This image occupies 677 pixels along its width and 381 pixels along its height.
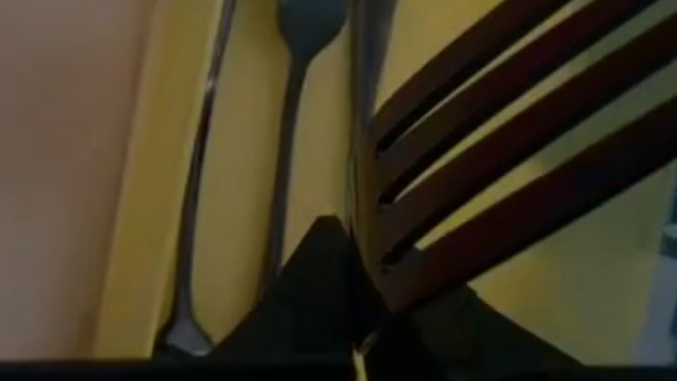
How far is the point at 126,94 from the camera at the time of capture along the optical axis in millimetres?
189

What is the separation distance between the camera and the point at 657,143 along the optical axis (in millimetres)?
72

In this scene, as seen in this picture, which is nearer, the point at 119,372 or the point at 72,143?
the point at 119,372

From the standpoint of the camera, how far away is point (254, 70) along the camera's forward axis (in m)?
0.208

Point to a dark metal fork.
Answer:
[565, 30]

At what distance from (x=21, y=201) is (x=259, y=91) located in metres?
0.084

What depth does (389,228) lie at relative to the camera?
88 mm

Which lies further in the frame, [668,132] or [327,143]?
[327,143]

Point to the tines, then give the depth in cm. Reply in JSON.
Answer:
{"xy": [387, 261], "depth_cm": 8.6}

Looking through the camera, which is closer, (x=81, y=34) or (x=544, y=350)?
(x=544, y=350)

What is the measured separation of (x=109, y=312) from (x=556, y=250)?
0.670ft

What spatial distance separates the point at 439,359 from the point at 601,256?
10.75 inches

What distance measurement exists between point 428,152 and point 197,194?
0.132m

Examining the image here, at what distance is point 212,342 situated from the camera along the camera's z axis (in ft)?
0.718

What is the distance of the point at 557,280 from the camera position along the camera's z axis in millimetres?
298

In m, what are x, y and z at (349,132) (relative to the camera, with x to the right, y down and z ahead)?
(0.004, -0.023, 0.234)

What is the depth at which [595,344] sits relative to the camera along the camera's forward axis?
315 millimetres

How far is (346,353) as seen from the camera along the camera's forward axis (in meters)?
0.061

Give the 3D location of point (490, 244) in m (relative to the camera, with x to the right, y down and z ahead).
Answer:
(0.019, 0.007, 0.078)
